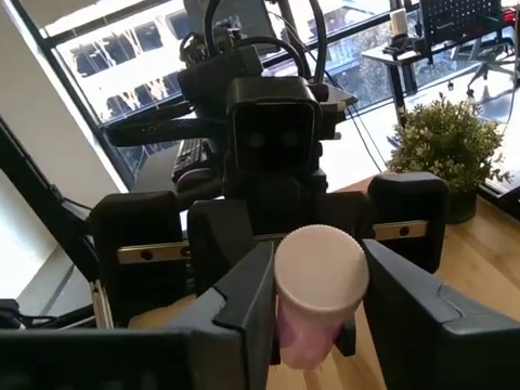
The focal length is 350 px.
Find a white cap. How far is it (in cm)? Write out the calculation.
Pixel: (321, 267)
Edge pixels: (321, 225), (321, 313)
Apparent span = 313 - 225 = 88 px
True span ≈ 2.4 cm
Distance from the camera = focal length × true span / apparent span = 350 × 2.4 / 88 = 9.5 cm
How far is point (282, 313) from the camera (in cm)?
9.9
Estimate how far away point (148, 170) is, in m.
1.317
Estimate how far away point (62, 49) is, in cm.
316.8
